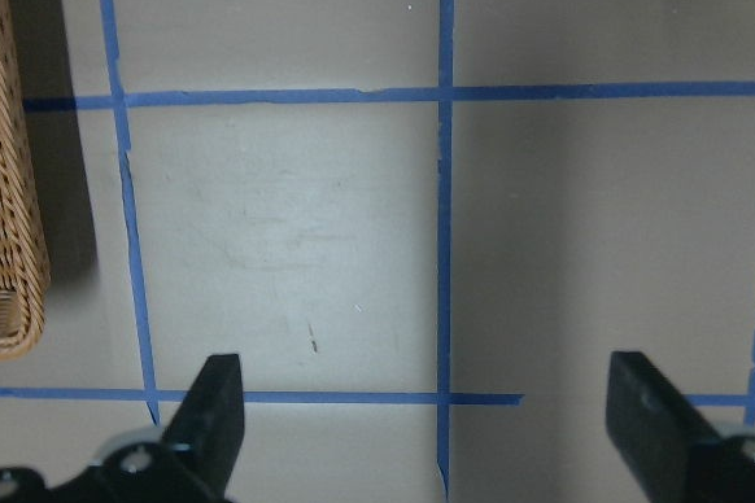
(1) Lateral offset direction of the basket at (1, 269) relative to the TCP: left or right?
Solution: left
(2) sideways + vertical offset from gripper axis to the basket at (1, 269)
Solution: 0.307 metres to the left / 0.062 metres down
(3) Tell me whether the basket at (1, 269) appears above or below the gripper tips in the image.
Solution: above
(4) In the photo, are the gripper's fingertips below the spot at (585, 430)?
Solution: no
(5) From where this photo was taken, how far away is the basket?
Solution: roughly 0.462 metres
